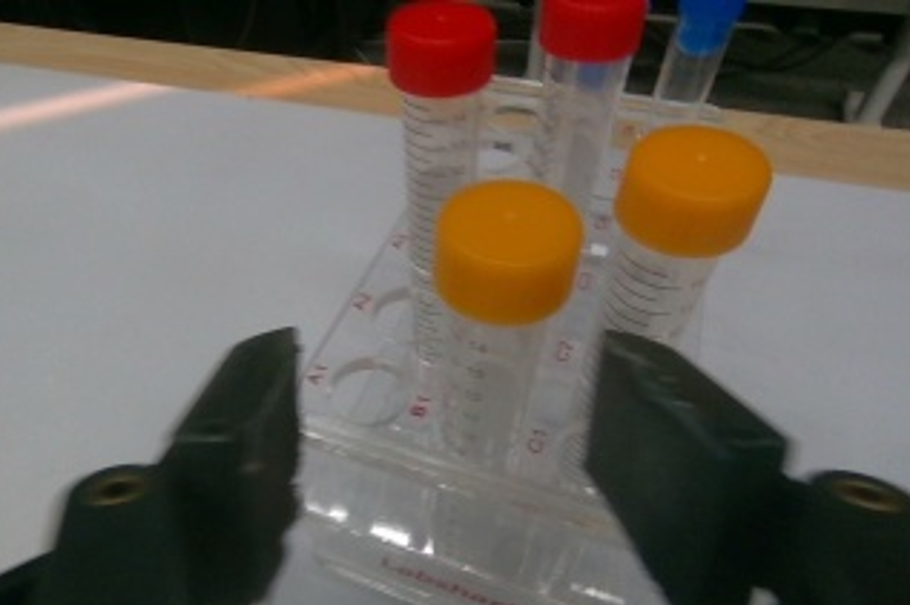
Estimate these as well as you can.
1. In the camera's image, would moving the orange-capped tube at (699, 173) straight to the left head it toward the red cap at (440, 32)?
yes
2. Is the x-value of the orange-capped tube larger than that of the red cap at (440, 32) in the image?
yes
